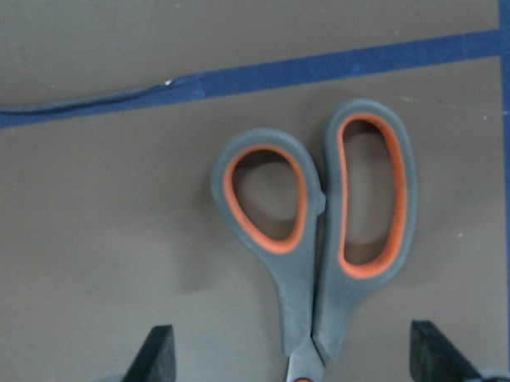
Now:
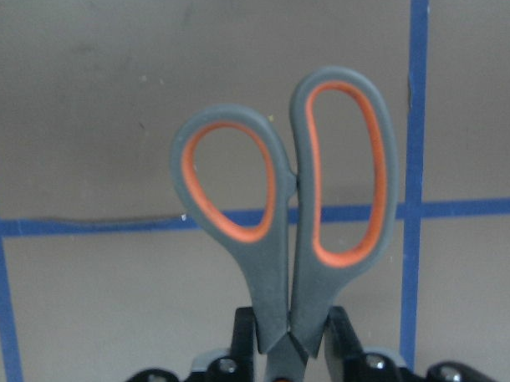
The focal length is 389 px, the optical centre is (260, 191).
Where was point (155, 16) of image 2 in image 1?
out of view
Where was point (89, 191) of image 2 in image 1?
[29, 58]
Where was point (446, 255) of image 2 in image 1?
out of view
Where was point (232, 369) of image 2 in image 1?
on the gripper
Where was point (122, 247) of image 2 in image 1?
[86, 140]
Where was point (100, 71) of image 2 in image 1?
out of view
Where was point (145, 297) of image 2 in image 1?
[128, 213]
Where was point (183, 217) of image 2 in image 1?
[169, 85]
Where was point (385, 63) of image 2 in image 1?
out of view
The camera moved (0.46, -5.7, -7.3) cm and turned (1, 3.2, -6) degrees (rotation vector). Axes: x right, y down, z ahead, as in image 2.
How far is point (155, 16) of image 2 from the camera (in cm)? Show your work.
In image 1: out of view, so can't triangulate
Depth by eye ≈ 20.2 cm
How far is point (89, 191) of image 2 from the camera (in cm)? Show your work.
In image 1: (29, 58)
Lens distortion: small
With the camera's turn undone = (29, 58) rotated by (-1, -3.2, 6) degrees = (16, 36)
Shift in y = 36 - 191 = -155 px
Pixels from centre = 36 - 191 = -155 px
Depth = (focal length × move down - pixels from centre × move ahead) / shift = (389 × (-5.7) - (-155) × (-7.3)) / (-155) = (-2217.3 - 1131.5) / (-155) = -3348.8 / (-155) = 21.6 cm
